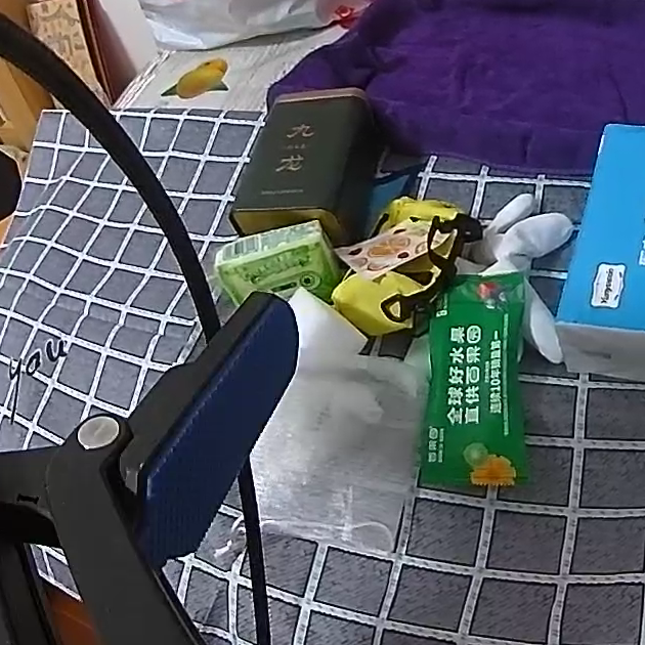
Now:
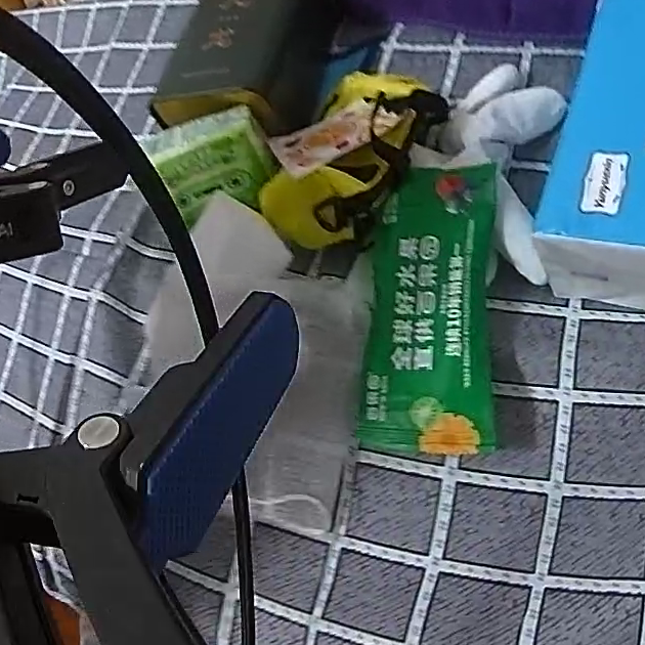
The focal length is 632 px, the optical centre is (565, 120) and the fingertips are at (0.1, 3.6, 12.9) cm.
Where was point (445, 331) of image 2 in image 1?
[489, 395]
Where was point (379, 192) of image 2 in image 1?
[433, 292]
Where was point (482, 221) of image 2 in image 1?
[514, 315]
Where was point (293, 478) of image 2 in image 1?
[364, 510]
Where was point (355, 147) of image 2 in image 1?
[414, 258]
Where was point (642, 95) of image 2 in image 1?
[634, 221]
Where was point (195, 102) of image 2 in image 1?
[273, 215]
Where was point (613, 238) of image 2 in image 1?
[615, 324]
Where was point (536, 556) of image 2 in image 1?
[560, 562]
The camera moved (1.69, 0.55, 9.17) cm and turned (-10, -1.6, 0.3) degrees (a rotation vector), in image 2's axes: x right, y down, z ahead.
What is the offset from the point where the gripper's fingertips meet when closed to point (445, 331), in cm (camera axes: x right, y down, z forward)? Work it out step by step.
Same point in image 1: (489, 395)
Lens distortion: large, but it has little effect on this depth
With the camera's turn undone = (489, 395) rotated by (10, 1.6, -0.3) degrees = (512, 272)
Disparity in x = 512 - 445 = 67 px
Pixels from centre = 512 - 565 = -53 px
Depth = (focal length * move right - pixels from centre * move ahead) / disparity = (632 * 1.69 - (-53) * 9.17) / 67 = (1068.08 - (-486.01)) / 67 = 1554.09 / 67 = 23.2 cm
Right of the camera: about -4.6 cm
Down from the camera: about 8.2 cm
From the fingertips = (right, down, depth) - fingertips = (-4.6, 8.2, 23.2) - (0.1, 3.6, 12.9) = (-4.7, 4.6, 10.3) cm
If I closed now, would that point be between the fingertips? no
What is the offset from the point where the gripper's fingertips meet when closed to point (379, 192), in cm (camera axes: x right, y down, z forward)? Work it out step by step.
Same point in image 1: (433, 292)
Lens distortion: small
With the camera's turn undone = (433, 292) rotated by (10, 1.6, -0.3) degrees = (456, 178)
Disparity in x = 456 - 379 = 77 px
Pixels from centre = 456 - 565 = -109 px
Depth = (focal length * move right - pixels from centre * move ahead) / disparity = (632 * 1.69 - (-109) * 9.17) / 77 = (1068.08 - (-999.53)) / 77 = 2067.61 / 77 = 26.9 cm
Right of the camera: about -8.2 cm
Down from the camera: about 3.2 cm
From the fingertips = (right, down, depth) - fingertips = (-8.2, 3.2, 26.9) - (0.1, 3.6, 12.9) = (-8.3, -0.4, 14.0) cm
If I closed now, would that point be between the fingertips? no
